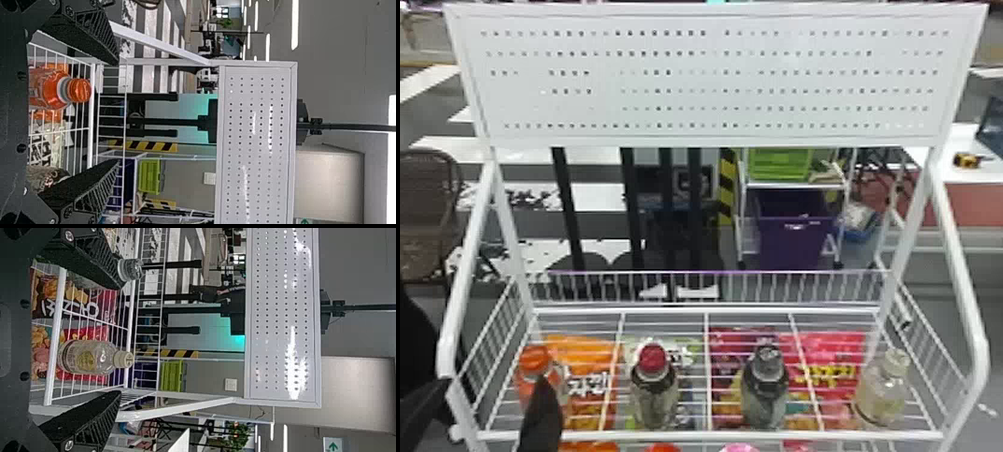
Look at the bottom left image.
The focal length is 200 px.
Q1. What does the cream-capped bottle located at (91,357) measure lengthwise, in m? A rough figure will do.
A1. 0.13 meters.

Q2. Judging by the image, how wide do you think the cream-capped bottle located at (91,357) is, in m? A rough figure will do.
A2. 0.06 meters.

